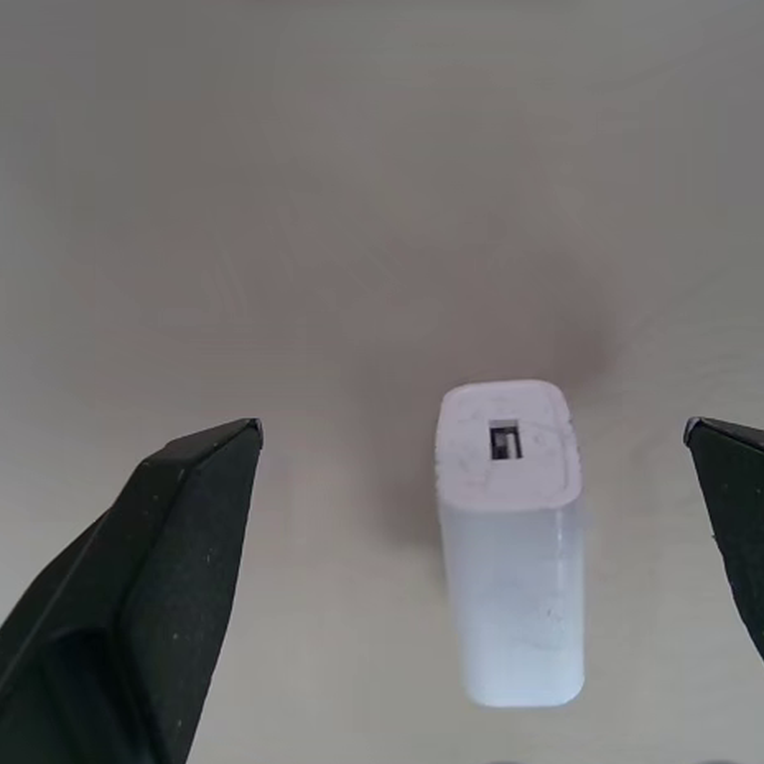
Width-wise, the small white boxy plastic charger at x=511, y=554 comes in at 2.2 centimeters.
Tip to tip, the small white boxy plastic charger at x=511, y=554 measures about 6.1 centimeters.
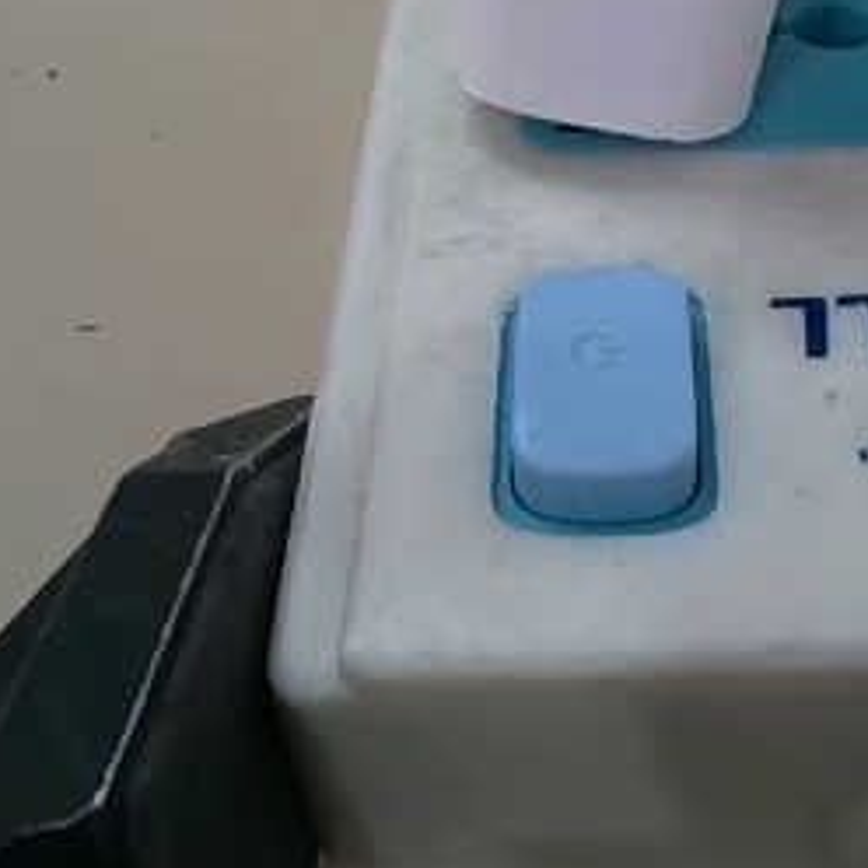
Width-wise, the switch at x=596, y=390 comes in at 1.2 centimeters.
